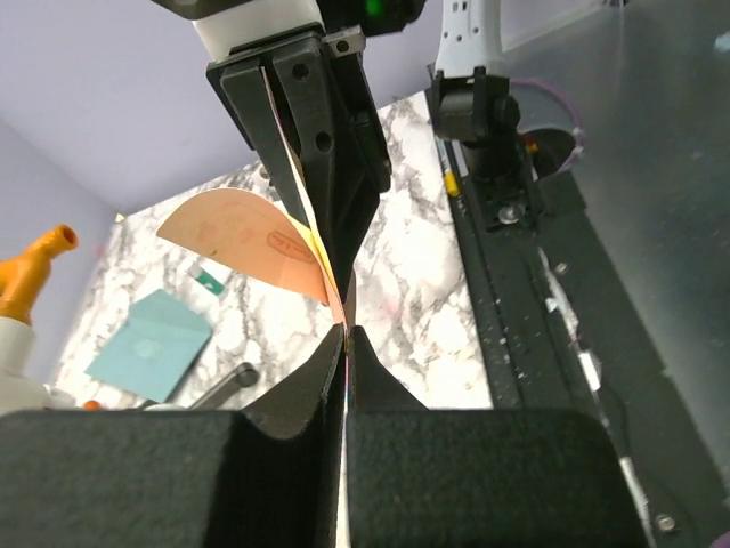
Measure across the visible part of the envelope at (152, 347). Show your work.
Real size ≈ 14.3 cm
Edge pixels: (124, 388), (183, 304)
Size in the image = √((183 − 124)² + (388 − 304)²) = 103 px
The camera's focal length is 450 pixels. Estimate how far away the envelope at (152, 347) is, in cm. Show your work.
Distance from the camera = focal length × real size ÷ size in the image = 450 × 14.3 ÷ 103 = 62.5 cm
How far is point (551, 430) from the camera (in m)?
0.034
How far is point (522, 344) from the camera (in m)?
0.448
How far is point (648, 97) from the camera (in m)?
0.551
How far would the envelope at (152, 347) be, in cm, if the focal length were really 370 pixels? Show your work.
Distance from the camera = focal length × real size ÷ size in the image = 370 × 14.3 ÷ 103 = 51.4 cm
